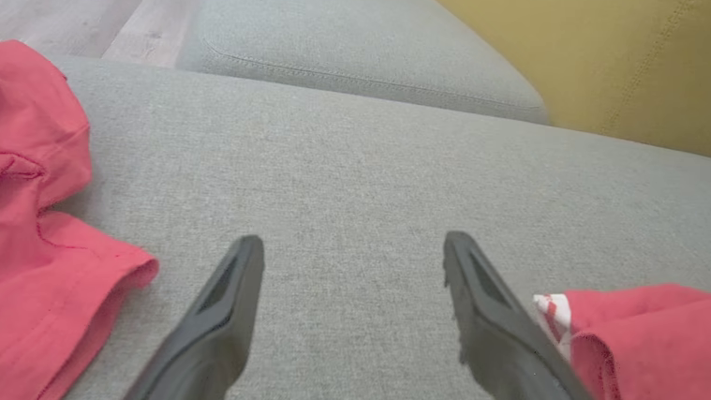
> distance from pixel (2, 10) to the cushion near (288, 176) in cm? Roughly is fine. Write numbers in words.
One hundred fifty-three centimetres.
> The cushion near (288, 176) nearer to the lens than pixel (208, 209)?
No.
> Depth of pixel (432, 384) from the viewer in cm? Roughly is fine. Write numbers in words.
Twenty centimetres.
> Give me the range from the camera to pixel (411, 130). [cm] Roughly is fine. Write numbers in words.
Forty-one centimetres.
